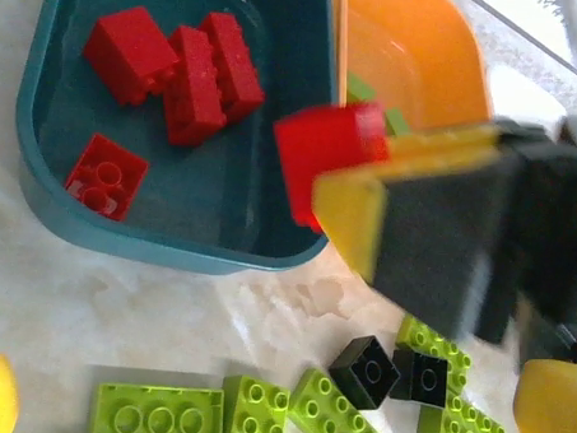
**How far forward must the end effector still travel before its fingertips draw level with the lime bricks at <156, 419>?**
9.6 centimeters

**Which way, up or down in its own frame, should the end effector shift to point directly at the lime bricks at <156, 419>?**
Down

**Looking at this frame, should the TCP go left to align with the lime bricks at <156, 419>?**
Yes

